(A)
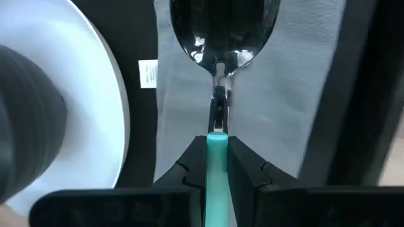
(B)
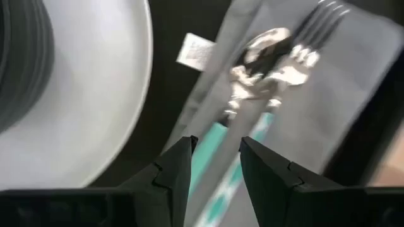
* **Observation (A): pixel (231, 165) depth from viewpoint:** 0.086 m
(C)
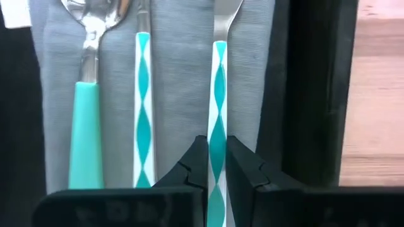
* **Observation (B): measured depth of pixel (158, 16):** 0.169 m
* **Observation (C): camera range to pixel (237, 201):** 0.075 m
